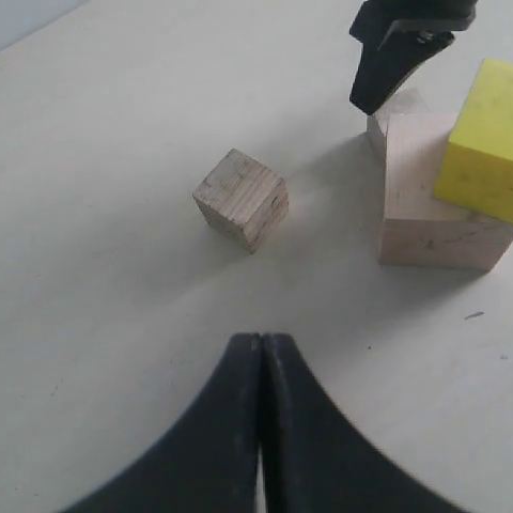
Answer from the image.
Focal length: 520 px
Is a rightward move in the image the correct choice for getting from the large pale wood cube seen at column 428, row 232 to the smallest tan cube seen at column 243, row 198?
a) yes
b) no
b)
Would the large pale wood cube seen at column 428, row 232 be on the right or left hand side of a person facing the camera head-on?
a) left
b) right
a)
